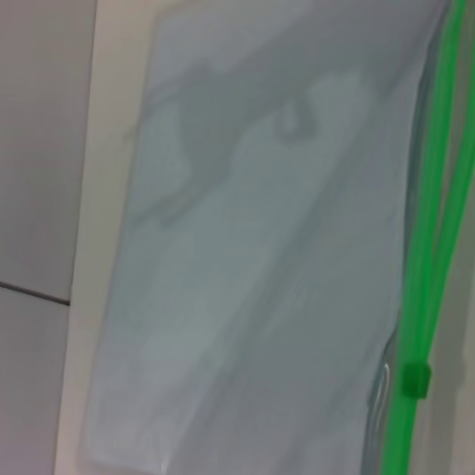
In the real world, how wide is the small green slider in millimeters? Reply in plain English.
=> Somewhere near 11 mm.
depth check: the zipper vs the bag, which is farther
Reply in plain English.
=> Looks like the bag.
